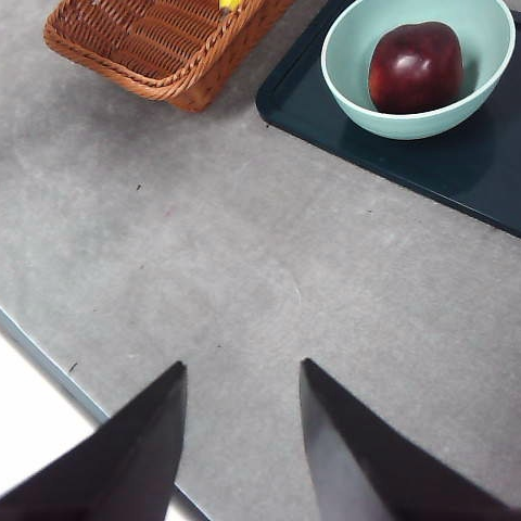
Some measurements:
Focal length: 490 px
- which way from the pale green bowl at (414, 126) are the jaws in the image, right or left?
A) right B) left
- B)
- in the photo, which way should the gripper shift sideways to get in line with the tray at (493, 163)?
A) right B) left
- A)
